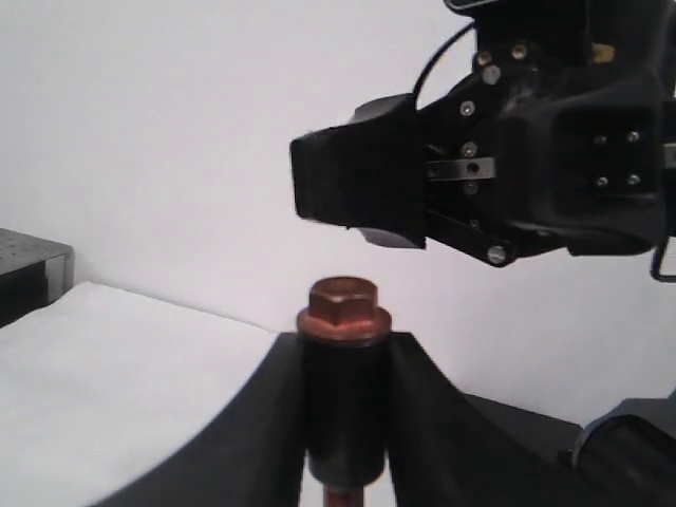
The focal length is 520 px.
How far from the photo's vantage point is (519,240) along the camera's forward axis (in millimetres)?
193

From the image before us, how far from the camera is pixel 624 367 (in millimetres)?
698

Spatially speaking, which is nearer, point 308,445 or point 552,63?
point 308,445

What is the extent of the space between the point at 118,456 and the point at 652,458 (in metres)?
0.460

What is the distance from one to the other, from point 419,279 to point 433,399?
64.1cm

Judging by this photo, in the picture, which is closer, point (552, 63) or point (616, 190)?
point (616, 190)

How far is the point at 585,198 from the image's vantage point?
0.535ft

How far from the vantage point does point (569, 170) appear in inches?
6.28

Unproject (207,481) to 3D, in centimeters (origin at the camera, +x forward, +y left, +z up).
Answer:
(6.4, 1.6, -3.0)

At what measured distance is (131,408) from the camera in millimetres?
567

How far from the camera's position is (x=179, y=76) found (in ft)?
2.311

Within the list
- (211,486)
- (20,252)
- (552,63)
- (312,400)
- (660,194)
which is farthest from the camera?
(20,252)

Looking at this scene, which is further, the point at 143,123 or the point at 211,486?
the point at 143,123

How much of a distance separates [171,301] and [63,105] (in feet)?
1.057

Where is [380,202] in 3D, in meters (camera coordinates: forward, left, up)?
(0.196, -0.016, 0.011)

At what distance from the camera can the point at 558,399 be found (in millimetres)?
726

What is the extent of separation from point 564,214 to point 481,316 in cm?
58.6

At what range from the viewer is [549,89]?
0.190 m

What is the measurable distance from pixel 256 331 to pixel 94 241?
0.931 feet

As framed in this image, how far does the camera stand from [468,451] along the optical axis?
0.232 feet

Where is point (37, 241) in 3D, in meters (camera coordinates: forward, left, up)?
(0.807, 0.462, -0.016)

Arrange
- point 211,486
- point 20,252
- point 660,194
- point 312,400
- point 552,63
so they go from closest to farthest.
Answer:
point 211,486 < point 312,400 < point 660,194 < point 552,63 < point 20,252

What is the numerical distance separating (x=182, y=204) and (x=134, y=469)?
14.76 inches
